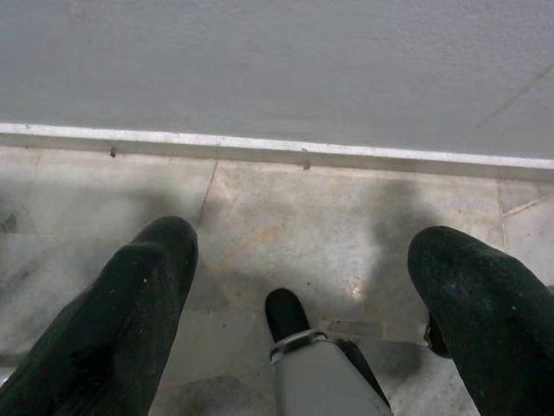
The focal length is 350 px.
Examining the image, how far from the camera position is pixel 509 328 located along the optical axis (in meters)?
0.063

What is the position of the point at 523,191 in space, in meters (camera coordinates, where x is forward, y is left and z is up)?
(0.670, -0.474, 0.027)

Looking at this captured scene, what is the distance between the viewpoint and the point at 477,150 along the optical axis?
1.806 ft

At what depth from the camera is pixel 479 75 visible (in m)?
0.338

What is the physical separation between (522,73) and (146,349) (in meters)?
0.397

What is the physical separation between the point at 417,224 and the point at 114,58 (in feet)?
1.833

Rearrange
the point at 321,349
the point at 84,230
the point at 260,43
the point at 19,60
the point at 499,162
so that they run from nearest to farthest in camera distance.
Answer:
the point at 321,349
the point at 260,43
the point at 19,60
the point at 499,162
the point at 84,230

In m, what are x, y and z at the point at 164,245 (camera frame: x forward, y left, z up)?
(0.080, 0.026, -0.009)

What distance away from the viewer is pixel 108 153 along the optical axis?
674mm

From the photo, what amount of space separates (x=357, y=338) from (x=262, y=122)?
1.372ft

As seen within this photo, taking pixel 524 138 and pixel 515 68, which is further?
pixel 524 138

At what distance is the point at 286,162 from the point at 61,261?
464 millimetres

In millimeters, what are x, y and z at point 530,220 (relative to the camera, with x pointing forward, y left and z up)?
(663, -482, -30)

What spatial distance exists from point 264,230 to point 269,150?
6.16 inches

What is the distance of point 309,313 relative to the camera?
64.0 centimetres

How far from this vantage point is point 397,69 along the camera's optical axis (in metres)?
0.337

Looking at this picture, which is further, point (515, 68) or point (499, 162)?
point (499, 162)

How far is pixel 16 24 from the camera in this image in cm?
30.6

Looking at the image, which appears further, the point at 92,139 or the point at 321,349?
the point at 92,139

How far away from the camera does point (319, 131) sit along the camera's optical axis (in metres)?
0.515

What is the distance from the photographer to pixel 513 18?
25.9cm

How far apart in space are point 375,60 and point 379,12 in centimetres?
6.6

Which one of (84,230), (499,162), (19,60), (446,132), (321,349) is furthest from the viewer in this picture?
(84,230)
